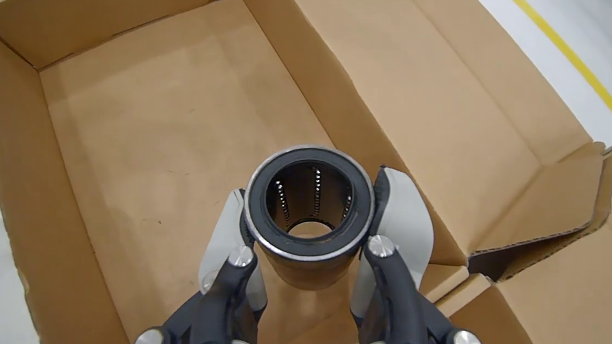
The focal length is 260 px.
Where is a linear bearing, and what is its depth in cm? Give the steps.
Pixel: (308, 267)
Edge pixels: (260, 247), (368, 175)
Apparent span = sqrt((368 - 260)**2 + (247 - 175)**2) = 130 px
Real span ~ 5.1 cm
Distance from the camera = focal length * real span / apparent span = 260 * 5.1 / 130 = 10.2 cm
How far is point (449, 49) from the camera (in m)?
0.288
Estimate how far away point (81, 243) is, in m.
0.182
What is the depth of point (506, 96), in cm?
27.7
